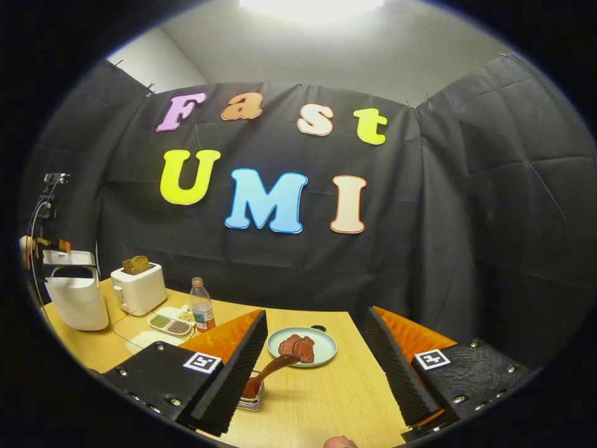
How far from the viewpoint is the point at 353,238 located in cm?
87.9

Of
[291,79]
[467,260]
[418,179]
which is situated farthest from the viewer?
[291,79]

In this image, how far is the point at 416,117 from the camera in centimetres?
91.6

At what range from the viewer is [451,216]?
0.63 meters

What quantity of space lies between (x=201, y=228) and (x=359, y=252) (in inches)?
29.15

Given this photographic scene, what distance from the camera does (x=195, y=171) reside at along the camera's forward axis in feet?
2.76

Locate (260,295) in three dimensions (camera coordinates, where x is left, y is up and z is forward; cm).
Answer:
(18.0, -36.7, 84.8)

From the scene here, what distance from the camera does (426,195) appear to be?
76.6cm

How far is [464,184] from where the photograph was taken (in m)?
0.58

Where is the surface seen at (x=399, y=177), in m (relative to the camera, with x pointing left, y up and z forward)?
(-0.509, 0.271, 0.895)

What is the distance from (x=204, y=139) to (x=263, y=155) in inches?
13.42

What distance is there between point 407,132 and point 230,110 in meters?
1.01

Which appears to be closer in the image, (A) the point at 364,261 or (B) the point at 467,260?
(B) the point at 467,260

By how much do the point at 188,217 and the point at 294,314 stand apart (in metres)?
0.67

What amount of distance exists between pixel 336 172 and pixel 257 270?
624 millimetres

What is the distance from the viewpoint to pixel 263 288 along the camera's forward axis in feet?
2.79

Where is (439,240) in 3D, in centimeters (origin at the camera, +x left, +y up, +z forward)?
(-56.5, -7.4, 65.1)

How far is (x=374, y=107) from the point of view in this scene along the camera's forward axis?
93.1 cm

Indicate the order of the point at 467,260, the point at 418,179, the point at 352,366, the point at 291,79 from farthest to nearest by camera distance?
the point at 291,79, the point at 418,179, the point at 467,260, the point at 352,366

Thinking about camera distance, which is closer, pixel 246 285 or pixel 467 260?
pixel 467 260

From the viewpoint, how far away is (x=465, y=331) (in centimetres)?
40.4

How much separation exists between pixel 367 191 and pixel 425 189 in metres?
0.29

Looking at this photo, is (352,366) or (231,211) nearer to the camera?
(352,366)
